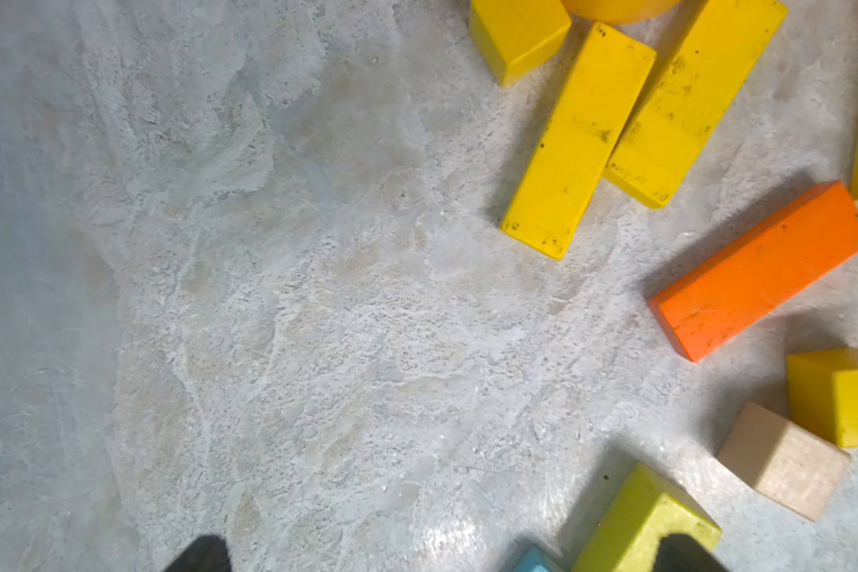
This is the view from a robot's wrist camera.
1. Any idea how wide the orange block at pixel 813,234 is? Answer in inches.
Just about 1.2 in.
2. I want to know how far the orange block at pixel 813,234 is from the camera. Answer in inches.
About 8.1 in.
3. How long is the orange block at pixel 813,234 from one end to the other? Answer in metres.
Roughly 0.091 m at its longest.
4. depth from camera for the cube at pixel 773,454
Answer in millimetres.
It's roughly 196 mm from the lens.
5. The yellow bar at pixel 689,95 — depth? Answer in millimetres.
It's about 206 mm away.
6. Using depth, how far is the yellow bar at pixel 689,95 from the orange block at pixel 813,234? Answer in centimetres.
They're about 7.5 cm apart.
